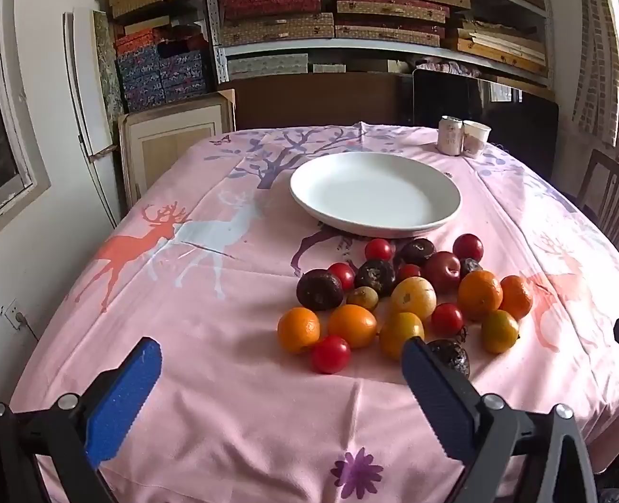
Prompt: Is the point at (417,294) farther from the camera than the point at (152,277), or is it the other way around? Return JSON.
Response: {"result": "point at (152,277)"}

Prompt: Quick check: how far is the point at (152,277) from the point at (303,106)? Answer in inches. Return JSON.
Response: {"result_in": 48.9}

Prompt: What distance is the point at (521,257) from the camera at? Answer in inches. Return JSON.
Response: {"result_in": 12.5}

Prompt: I'd like the distance from the camera to the point at (342,181). Answer in inches. Return JSON.
Response: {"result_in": 18.9}

Prompt: Estimate the camera's range to the point at (61,176). Answer in inches. Return JSON.
Response: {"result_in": 36.7}

Prompt: please estimate depth for the point at (303,106)
Answer in inches. Return JSON.
Response: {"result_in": 50.8}

Prompt: How far into the scene is the point at (83,84), counting from the camera? Answer in inches. Return JSON.
Response: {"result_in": 36.9}

